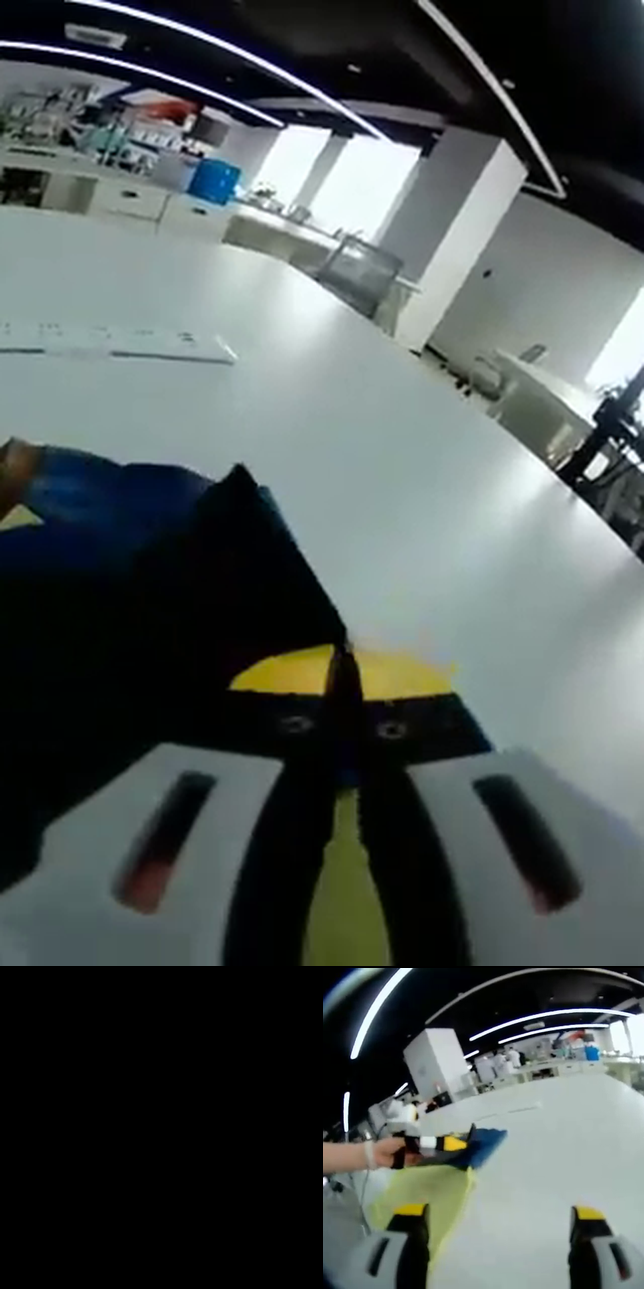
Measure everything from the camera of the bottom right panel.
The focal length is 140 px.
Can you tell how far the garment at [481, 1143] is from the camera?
Maybe 1.2 feet.

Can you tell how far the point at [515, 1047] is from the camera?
Maybe 17.6 feet.

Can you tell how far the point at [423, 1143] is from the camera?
Maybe 0.9 feet.

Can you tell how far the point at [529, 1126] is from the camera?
Maybe 1.2 feet.

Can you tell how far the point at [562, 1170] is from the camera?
Maybe 0.6 feet.

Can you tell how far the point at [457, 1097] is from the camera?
Maybe 10.0 feet.

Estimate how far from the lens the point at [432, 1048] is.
8.4 feet or so.

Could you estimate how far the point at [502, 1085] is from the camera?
Close to 8.1 feet.

